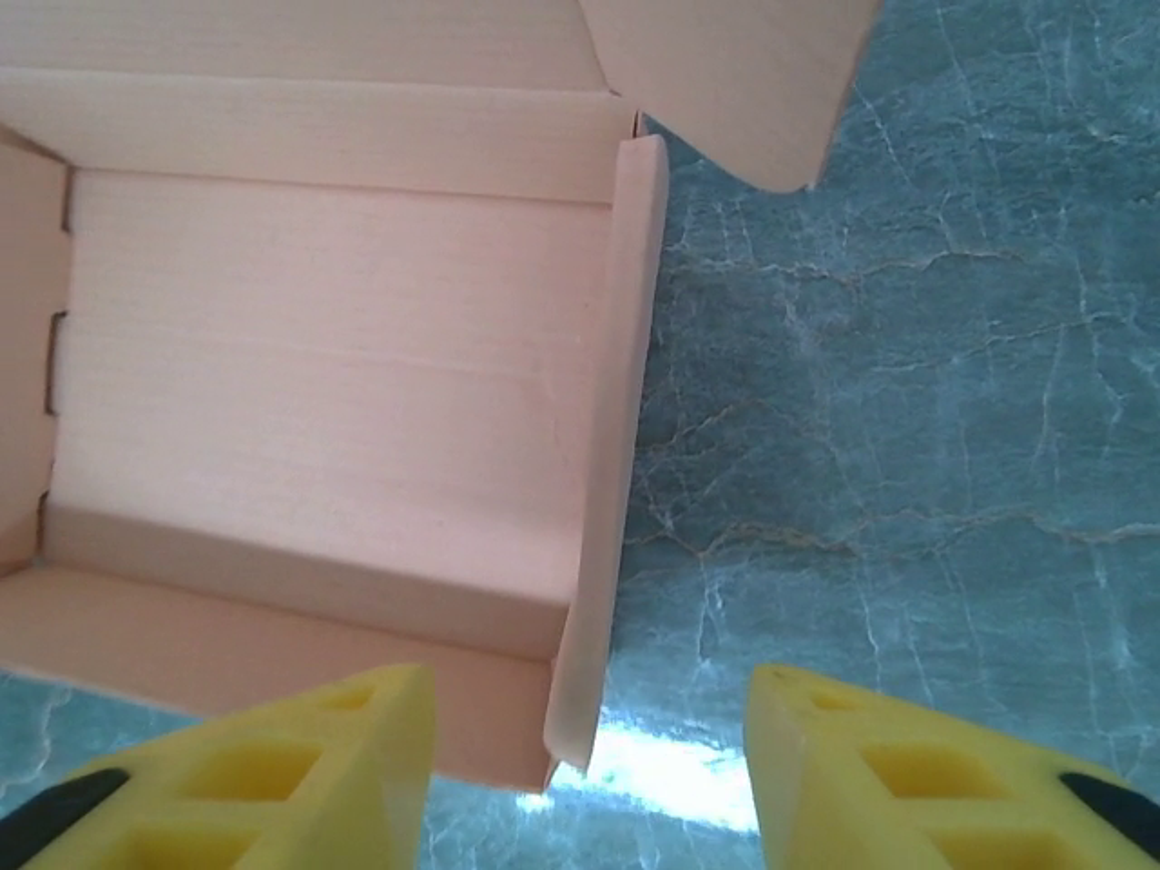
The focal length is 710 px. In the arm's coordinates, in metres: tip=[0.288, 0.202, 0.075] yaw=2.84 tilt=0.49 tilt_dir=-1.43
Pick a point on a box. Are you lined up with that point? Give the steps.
Box: at (332, 249)
Where the gripper would land: (651, 590)
Gap right in the picture ≈ -0.072 m
Gap up in the picture ≈ 0.075 m
Picture right, in the arm's axes = (cos(yaw), sin(yaw)) = (cos(2.84), sin(2.84)) = (-0.955, 0.297)
Picture up, in the arm's axes = (-sin(yaw), cos(yaw)) = (-0.297, -0.955)
Move = gap right × picture right + gap up × picture up = -0.072 × (-0.955, 0.297) + 0.075 × (-0.297, -0.955) = (0.046, -0.093) m
Target = tip + move = (0.288, 0.202) + (0.046, -0.093) = (0.334, 0.109) m
Length of the move = √(0.046² + (-0.093)²) = 0.104 m
Lined up (within 0.02 m)? 0.104 ≥ 0.02, so no
